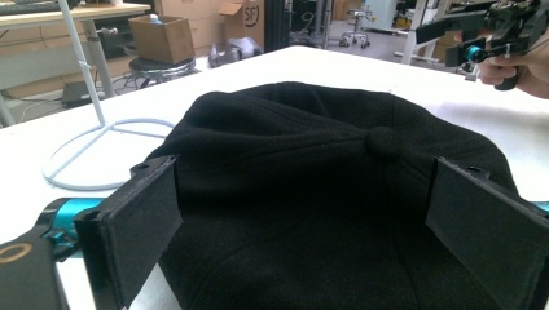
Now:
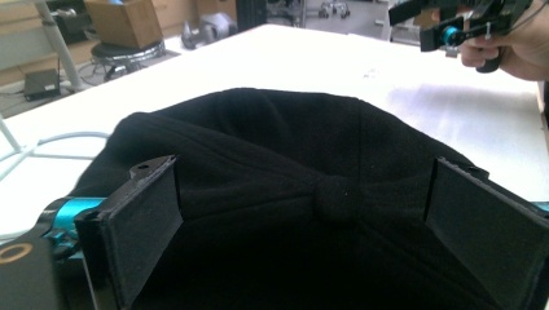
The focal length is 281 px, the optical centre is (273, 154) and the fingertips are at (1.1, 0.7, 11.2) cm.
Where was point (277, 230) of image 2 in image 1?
[336, 165]
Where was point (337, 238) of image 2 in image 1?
[382, 172]
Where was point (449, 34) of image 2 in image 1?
[473, 52]
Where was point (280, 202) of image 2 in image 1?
[340, 143]
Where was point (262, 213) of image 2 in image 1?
[327, 149]
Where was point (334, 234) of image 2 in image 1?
[380, 169]
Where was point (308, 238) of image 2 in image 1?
[360, 171]
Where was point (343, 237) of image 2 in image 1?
[387, 172]
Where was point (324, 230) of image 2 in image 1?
[372, 166]
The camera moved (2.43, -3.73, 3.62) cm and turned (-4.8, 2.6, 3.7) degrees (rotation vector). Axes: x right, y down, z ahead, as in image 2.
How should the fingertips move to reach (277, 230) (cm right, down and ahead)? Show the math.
Match in image 1: (336, 165)
Lens distortion: small
Without the rotation = (336, 165) rotated by (4.8, -2.6, -3.7) degrees = (323, 138)
Parallax in y = 138 − 230 = -92 px
Pixels from centre = 138 − 154 = -16 px
Depth = (focal length × move down − pixels from centre × move ahead) / parallax = (281 × (-3.73) − (-16) × 3.62) / (-92) = (-1048.13 − (-57.92)) / (-92) = -990.21 / (-92) = 10.8 cm
Right of the camera = (x − centre x) × depth / focal length = (277 − 273) × 10.8 / 281 = 0.2 cm
Down from the camera = (y − centre y) × depth / focal length = (230 − 154) × 10.8 / 281 = 2.9 cm
From the fingertips = (right, down, depth) − fingertips = (0.2, 2.9, 10.8) − (1.1, 0.7, 11.2) = (-0.9, 2.2, -0.4) cm
If I closed now, would that point be between the fingertips? no
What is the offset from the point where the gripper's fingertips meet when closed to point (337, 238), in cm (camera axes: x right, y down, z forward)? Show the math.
Match in image 1: (382, 172)
Lens distortion: small
Without the rotation = (382, 172) rotated by (4.8, -2.6, -3.7) degrees = (368, 142)
Parallax in y = 142 − 238 = -96 px
Pixels from centre = 142 − 154 = -12 px
Depth = (focal length × move down − pixels from centre × move ahead) / parallax = (281 × (-3.73) − (-12) × 3.62) / (-96) = (-1048.13 − (-43.44)) / (-96) = -1004.69 / (-96) = 10.5 cm
Right of the camera = (x − centre x) × depth / focal length = (337 − 273) × 10.5 / 281 = 2.4 cm
Down from the camera = (y − centre y) × depth / focal length = (238 − 154) × 10.5 / 281 = 3.1 cm
From the fingertips = (right, down, depth) − fingertips = (2.4, 3.1, 10.5) − (1.1, 0.7, 11.2) = (1.3, 2.4, -0.7) cm
If I closed now, would that point be between the fingertips? no
